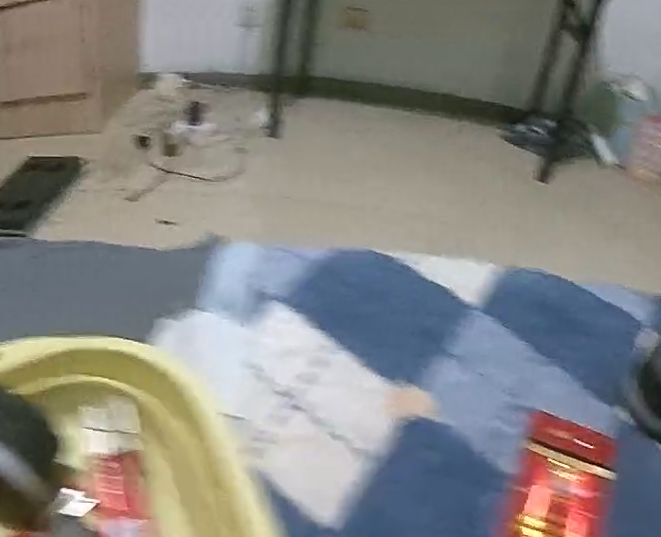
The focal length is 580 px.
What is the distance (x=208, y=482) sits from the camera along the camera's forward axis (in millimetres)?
260

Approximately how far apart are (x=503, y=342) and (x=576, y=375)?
53 mm

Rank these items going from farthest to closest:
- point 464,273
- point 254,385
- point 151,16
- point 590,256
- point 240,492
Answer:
point 151,16
point 590,256
point 464,273
point 254,385
point 240,492

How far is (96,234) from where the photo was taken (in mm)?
1215

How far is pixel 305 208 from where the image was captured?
4.483 ft

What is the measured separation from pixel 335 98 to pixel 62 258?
164.5 centimetres

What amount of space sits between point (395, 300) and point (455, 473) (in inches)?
5.27

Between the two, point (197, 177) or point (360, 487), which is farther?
point (197, 177)

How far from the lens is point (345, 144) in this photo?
1663 millimetres

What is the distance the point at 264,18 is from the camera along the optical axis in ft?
5.96

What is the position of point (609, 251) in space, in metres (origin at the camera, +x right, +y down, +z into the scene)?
(0.707, -0.067, 1.380)

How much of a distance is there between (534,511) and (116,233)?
45.00 inches

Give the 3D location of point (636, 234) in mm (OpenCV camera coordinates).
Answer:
(846, -129, 1479)

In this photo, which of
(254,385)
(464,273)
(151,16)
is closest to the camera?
(254,385)

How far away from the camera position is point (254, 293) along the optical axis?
1.269ft

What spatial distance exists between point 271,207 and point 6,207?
0.64m

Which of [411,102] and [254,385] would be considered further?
[411,102]

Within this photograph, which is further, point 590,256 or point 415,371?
point 590,256

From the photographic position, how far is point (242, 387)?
0.33 m

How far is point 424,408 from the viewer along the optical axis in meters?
0.32

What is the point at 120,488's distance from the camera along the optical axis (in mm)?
231

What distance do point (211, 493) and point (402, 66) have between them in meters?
1.85

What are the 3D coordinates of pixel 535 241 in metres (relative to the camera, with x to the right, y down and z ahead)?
(0.496, -0.077, 1.368)
